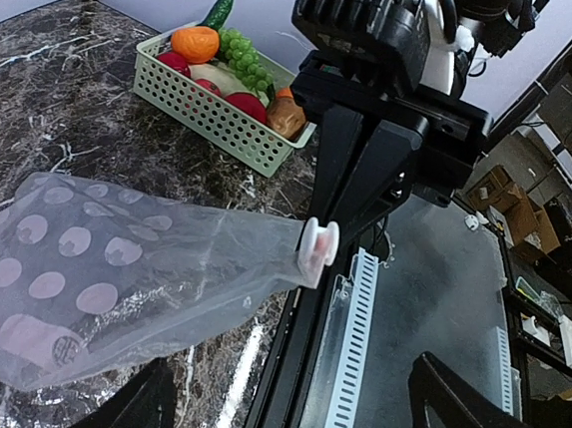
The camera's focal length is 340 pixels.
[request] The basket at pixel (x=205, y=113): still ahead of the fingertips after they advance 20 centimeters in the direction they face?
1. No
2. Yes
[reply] 2
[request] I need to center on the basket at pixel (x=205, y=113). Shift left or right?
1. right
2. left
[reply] 2
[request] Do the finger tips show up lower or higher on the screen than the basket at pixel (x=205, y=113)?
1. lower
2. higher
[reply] 1
